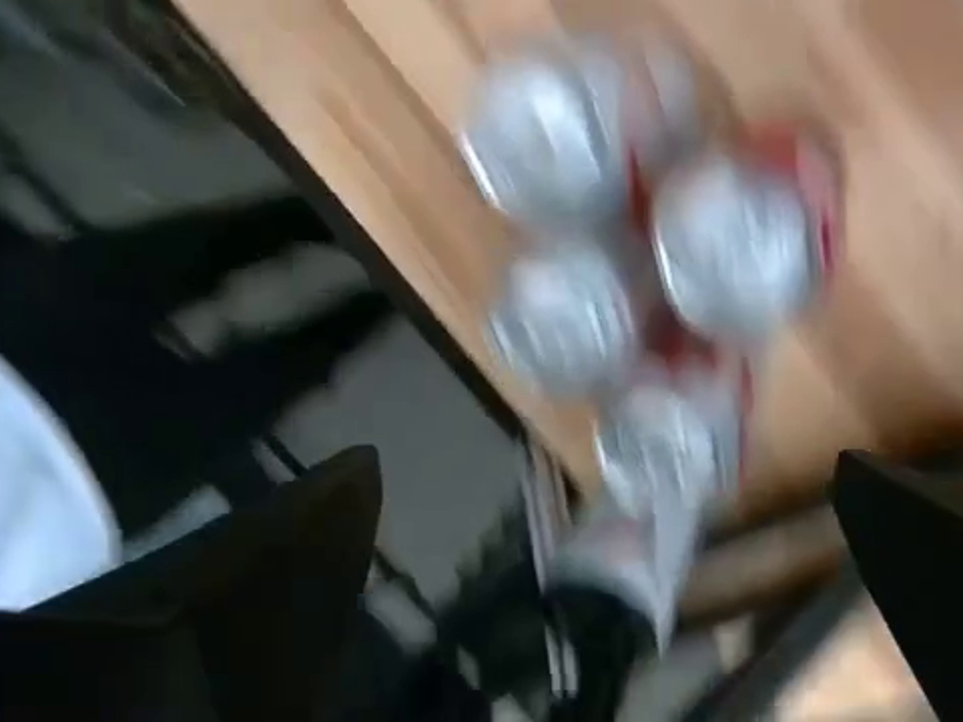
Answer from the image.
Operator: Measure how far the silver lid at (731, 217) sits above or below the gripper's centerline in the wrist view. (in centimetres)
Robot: up 2.5 cm
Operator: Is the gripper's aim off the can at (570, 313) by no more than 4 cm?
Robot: yes
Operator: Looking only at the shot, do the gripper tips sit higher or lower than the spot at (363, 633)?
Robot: higher
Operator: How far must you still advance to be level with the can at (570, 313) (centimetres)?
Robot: 14.5 cm
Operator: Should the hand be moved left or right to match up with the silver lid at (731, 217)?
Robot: right
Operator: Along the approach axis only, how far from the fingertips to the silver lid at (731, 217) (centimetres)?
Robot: 11.7 cm
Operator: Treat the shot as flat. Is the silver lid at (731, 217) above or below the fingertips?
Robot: above
